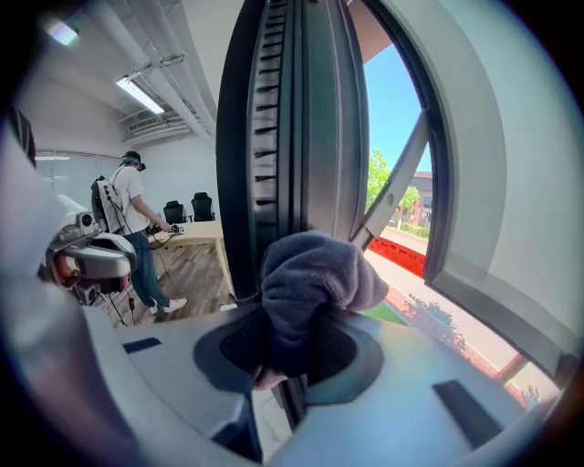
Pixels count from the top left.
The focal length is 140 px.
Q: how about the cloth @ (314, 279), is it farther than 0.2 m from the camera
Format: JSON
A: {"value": false}
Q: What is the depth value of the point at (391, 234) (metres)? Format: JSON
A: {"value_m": 3.69}
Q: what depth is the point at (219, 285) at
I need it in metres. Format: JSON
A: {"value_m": 1.82}
